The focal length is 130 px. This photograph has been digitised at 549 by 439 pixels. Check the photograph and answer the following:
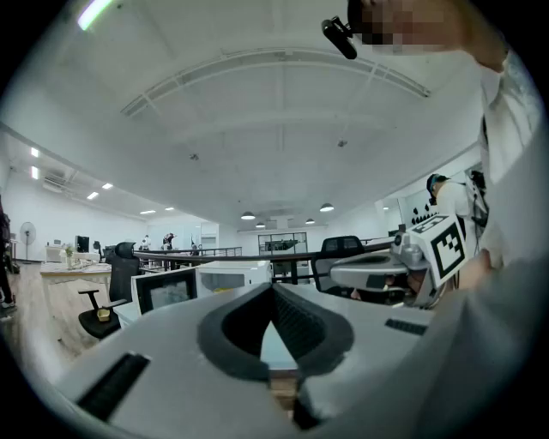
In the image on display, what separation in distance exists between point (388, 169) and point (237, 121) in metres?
3.75

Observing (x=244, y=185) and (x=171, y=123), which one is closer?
(x=171, y=123)

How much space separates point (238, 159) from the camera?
3398mm

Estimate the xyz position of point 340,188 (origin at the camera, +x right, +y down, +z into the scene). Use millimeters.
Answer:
(2746, -1288, 4968)

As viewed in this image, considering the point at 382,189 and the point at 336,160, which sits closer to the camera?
the point at 382,189

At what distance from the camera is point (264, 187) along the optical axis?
487.3cm

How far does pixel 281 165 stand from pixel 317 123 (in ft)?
5.39

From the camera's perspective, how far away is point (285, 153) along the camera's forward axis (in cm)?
332.2

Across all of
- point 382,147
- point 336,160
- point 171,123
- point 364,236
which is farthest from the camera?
point 364,236

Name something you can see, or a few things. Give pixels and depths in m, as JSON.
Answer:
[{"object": "microwave", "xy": [226, 277], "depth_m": 0.872}]

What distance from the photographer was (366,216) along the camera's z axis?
421.3 centimetres

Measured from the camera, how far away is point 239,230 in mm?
7309

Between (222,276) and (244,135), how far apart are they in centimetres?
294.4

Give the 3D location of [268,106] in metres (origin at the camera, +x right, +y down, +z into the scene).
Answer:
(-0.113, -2.130, 1.993)

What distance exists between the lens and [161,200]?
7.944 feet

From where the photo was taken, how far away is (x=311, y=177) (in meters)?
4.38

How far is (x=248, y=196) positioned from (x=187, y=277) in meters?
4.99

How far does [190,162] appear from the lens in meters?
3.02
